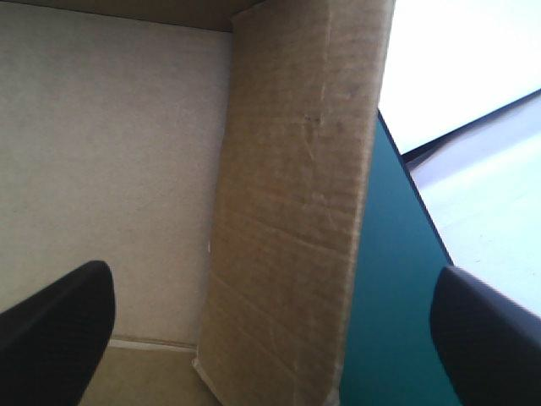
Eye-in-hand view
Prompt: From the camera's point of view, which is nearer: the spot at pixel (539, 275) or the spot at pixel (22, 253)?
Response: the spot at pixel (22, 253)

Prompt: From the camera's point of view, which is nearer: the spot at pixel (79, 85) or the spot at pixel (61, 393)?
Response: the spot at pixel (61, 393)

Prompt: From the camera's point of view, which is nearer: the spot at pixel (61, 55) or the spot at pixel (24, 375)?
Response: the spot at pixel (24, 375)

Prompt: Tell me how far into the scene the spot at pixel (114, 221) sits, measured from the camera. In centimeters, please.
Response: 23.3 centimetres

